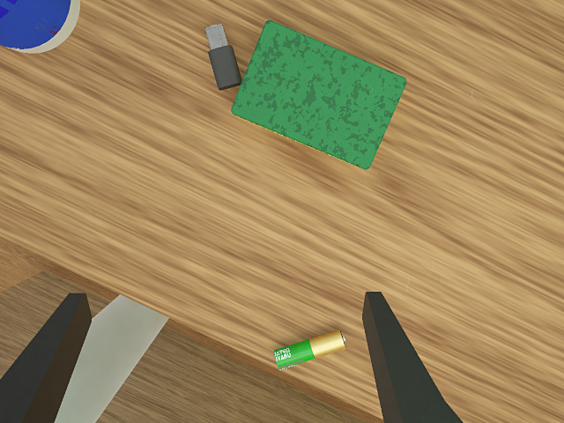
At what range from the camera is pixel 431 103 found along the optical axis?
1.143 ft

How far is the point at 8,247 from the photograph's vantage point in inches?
43.79

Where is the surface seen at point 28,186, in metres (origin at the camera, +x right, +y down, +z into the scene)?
(-0.179, -0.018, 0.359)

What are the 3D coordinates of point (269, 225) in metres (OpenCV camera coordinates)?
(-0.009, 0.010, 0.360)

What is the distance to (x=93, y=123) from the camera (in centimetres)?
35.3

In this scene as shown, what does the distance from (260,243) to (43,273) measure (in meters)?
0.90

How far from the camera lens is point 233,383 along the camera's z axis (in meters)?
1.03

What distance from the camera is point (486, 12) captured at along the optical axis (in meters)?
0.34

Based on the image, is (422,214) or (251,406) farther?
(251,406)

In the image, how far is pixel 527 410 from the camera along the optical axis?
375 mm

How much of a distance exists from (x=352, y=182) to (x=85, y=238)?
194 mm

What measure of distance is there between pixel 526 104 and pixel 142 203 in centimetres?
27.5

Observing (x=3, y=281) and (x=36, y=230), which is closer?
(x=36, y=230)

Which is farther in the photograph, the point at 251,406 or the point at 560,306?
the point at 251,406

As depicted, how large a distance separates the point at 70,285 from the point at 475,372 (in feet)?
3.12

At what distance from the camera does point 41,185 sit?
35.9cm

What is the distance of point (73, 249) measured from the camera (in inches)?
14.34
